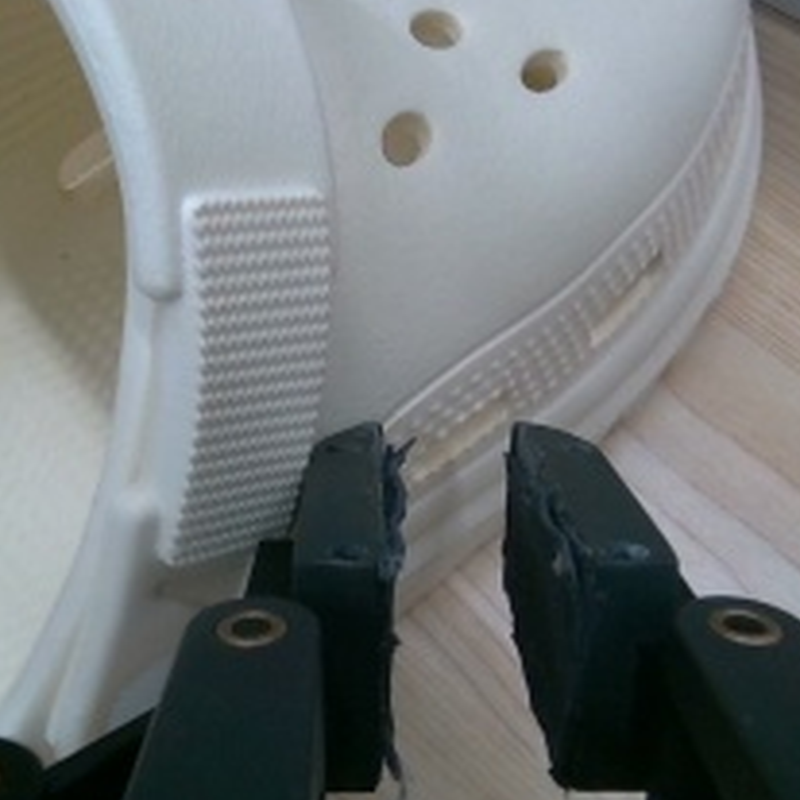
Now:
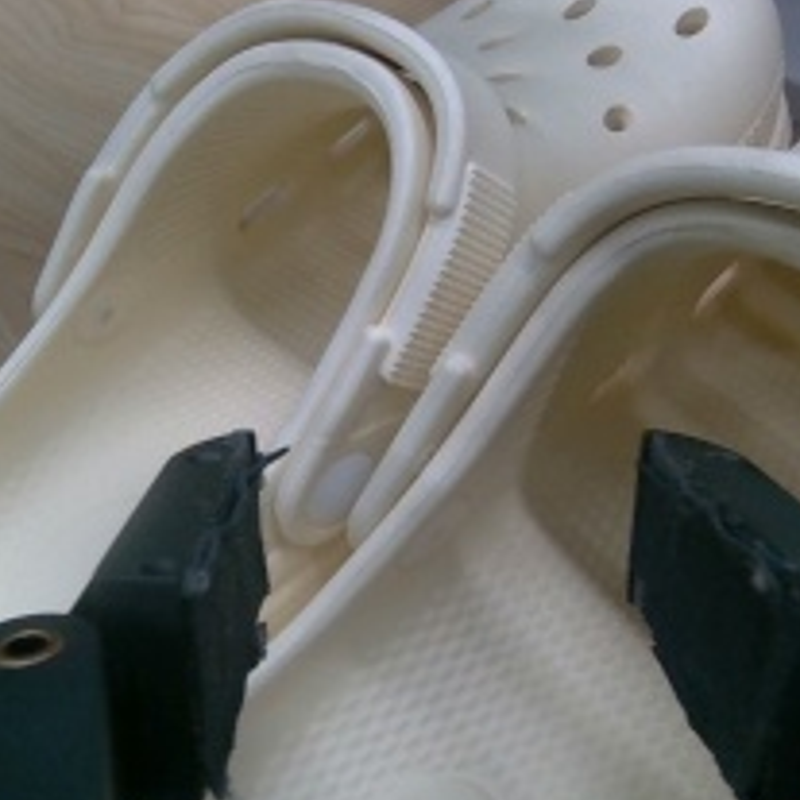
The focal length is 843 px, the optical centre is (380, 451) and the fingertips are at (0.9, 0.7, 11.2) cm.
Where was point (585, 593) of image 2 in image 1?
[64, 389]
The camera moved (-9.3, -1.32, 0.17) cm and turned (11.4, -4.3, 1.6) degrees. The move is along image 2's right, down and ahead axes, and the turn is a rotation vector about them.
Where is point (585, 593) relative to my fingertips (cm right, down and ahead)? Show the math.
In image 1: (64, 389)
Lens distortion: small
Corrected for the turn = (64, 389) rotated by (-11.4, 4.3, -1.6) degrees = (134, 565)
Shift in x = 134 - 585 = -451 px
Pixels from centre = 134 - 380 = -246 px
Depth = (focal length * move right - pixels from centre * move ahead) / shift = (843 * (-9.3) - (-246) * 0.17) / (-451) = (-7839.9 - (-41.82)) / (-451) = -7798.08 / (-451) = 17.3 cm
Right of the camera = (x - centre x) * depth / focal length = (585 - 380) * 17.3 / 843 = 4.2 cm
Down from the camera = (y - centre y) * depth / focal length = (593 - 451) * 17.3 / 843 = 2.9 cm
From the fingertips = (right, down, depth) - fingertips = (4.2, 2.9, 17.3) - (0.9, 0.7, 11.2) = (3.3, 2.2, 6.1) cm
Between the fingers? no
